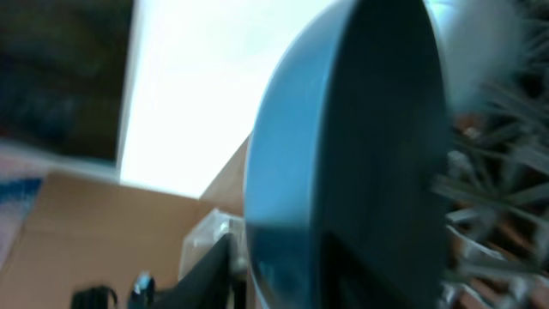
Which is closer to the camera if you compare the point at 17,180 and the point at 37,30?
Answer: point at 37,30
How far does the point at 182,120 lie from the point of view of this shot? I need it in cm. Leave out the unit.
Answer: 83.8
By what amount is the point at 151,171 deeper than the point at 148,108? I need it in cm. Leave out the unit.
Answer: 31.1
Need depth of the point at 145,187 from the camera. I need it in cm. Leave out the unit.
Answer: 121.8
Give the 3D distance separating the point at 182,120 and the point at 145,187. I need it in cm. Leave out the unit.
Answer: 53.7
How far off is the point at 45,163 from whoever took this picture? I need it in cm. Leave out the unit.
Answer: 108.2
